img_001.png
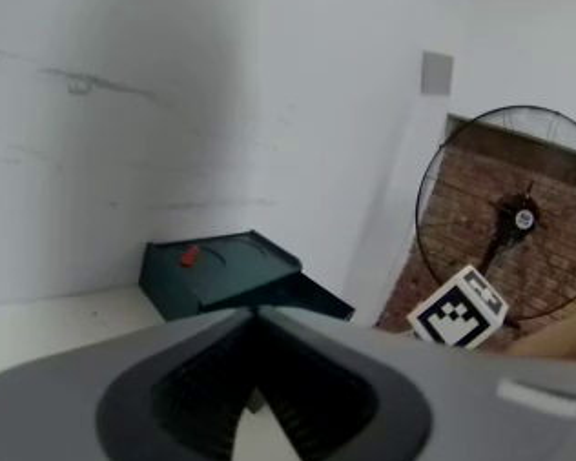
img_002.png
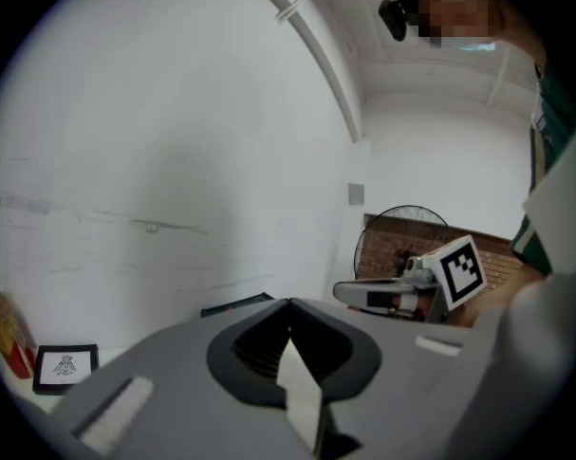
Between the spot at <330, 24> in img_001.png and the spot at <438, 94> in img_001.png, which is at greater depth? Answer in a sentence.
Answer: The farther one is the spot at <438, 94> in img_001.png.
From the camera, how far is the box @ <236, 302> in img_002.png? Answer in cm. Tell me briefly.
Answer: Roughly 40.2 centimetres.
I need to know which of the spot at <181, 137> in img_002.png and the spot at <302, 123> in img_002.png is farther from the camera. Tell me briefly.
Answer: the spot at <302, 123> in img_002.png
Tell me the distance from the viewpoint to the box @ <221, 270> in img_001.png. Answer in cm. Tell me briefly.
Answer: Around 41.7 centimetres.
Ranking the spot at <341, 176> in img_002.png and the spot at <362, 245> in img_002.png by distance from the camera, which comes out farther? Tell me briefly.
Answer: the spot at <362, 245> in img_002.png
